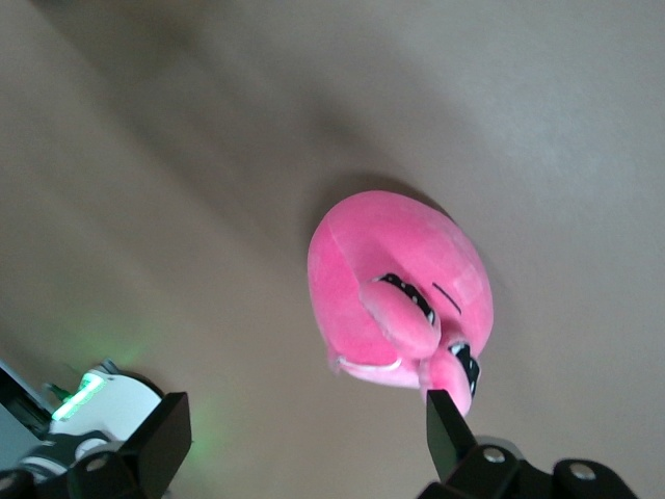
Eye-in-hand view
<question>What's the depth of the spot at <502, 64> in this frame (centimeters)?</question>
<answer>Roughly 34.2 cm.</answer>
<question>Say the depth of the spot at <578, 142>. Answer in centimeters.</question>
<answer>Roughly 34.6 cm.</answer>
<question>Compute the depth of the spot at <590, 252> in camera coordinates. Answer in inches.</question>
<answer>Roughly 14.7 in.</answer>
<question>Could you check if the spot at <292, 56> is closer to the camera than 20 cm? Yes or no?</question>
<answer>No.</answer>
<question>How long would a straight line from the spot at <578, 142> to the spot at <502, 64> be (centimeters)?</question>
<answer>Roughly 9.5 cm.</answer>
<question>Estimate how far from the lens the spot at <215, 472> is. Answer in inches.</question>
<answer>Roughly 25.0 in.</answer>
